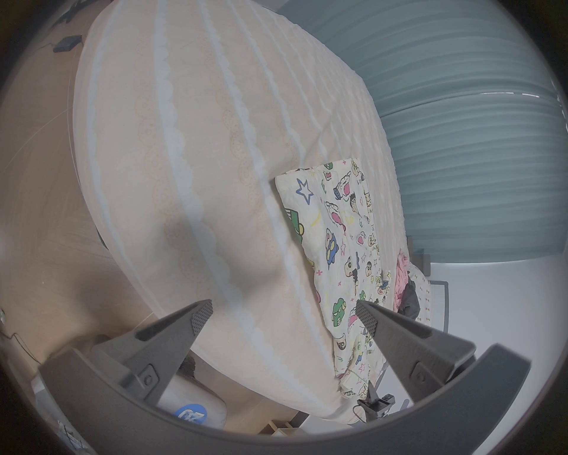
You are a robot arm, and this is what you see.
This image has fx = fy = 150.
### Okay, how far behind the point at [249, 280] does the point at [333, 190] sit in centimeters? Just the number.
9.6

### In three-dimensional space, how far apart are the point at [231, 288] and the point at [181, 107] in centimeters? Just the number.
17.4

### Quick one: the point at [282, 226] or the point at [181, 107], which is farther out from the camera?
point at [282, 226]

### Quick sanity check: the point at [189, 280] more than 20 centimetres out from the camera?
No.

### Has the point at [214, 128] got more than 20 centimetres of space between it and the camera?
No.

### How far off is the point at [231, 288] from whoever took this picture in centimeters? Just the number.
13.2

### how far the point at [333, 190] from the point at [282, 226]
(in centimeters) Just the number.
12.0

